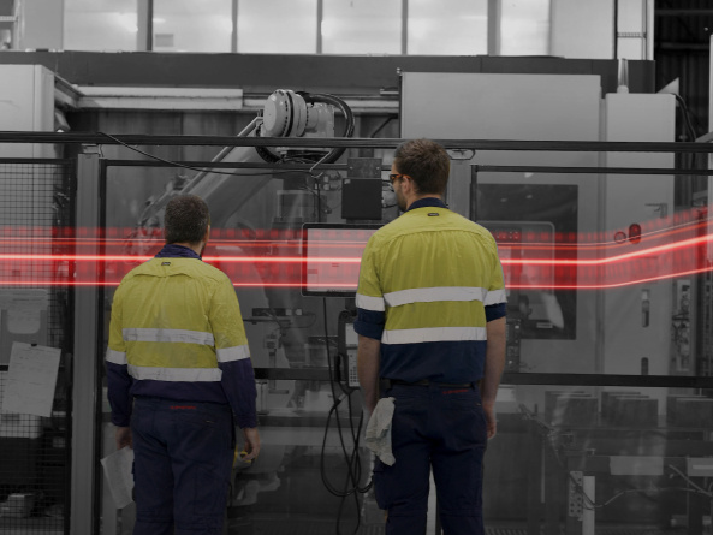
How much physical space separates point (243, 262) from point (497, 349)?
142 cm

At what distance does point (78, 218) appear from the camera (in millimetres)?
3835

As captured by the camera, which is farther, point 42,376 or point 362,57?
point 362,57

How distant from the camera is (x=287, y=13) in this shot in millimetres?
13411

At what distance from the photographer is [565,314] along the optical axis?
20.0ft

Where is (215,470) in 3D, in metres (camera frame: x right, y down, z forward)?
(-0.53, 0.76, 3.27)

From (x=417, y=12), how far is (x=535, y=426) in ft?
32.6

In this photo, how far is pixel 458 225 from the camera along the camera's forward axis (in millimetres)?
3125

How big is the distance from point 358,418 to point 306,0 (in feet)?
34.1

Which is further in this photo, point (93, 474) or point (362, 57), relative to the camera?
point (362, 57)

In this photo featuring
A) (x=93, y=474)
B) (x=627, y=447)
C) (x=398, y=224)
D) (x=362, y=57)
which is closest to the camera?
(x=398, y=224)

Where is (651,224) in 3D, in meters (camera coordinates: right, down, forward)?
(1.95, -0.29, 6.03)

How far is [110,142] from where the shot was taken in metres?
3.86

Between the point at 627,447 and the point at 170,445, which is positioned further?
the point at 627,447

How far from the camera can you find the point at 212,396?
326 centimetres

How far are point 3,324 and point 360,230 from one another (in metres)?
1.73

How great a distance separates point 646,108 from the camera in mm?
6331

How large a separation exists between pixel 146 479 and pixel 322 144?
5.13ft

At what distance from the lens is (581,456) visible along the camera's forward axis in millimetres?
4415

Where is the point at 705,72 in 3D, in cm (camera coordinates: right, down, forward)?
(707, -396, 1855)

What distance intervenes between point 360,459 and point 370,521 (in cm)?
36

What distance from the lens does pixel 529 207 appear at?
20.2 ft

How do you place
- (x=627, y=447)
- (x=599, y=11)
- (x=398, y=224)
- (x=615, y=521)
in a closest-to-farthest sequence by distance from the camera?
(x=398, y=224)
(x=627, y=447)
(x=615, y=521)
(x=599, y=11)
